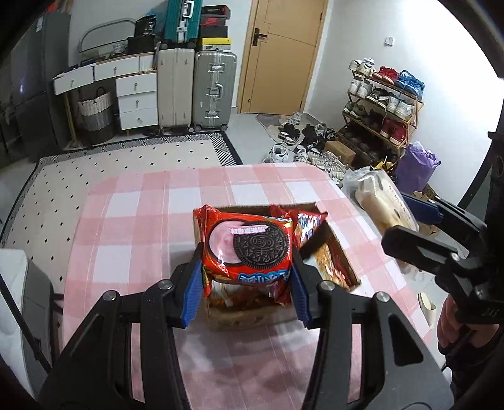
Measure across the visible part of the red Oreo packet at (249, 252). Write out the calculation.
True size ≈ 5.0 cm
Endpoints: (203, 250), (291, 254)
Size in pixels = sqrt((291 - 203)^2 + (254 - 250)^2) = 88 px
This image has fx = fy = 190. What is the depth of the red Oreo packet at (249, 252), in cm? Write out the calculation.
Distance from the camera = focal length * true size / size in pixels = 190 * 5.0 / 88 = 10.8 cm
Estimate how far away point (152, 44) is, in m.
1.14
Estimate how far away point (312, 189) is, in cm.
54.0
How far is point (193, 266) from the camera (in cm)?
9.3
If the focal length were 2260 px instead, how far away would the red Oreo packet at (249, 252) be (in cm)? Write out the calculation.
Distance from the camera = focal length * true size / size in pixels = 2260 * 5.0 / 88 = 128.4 cm
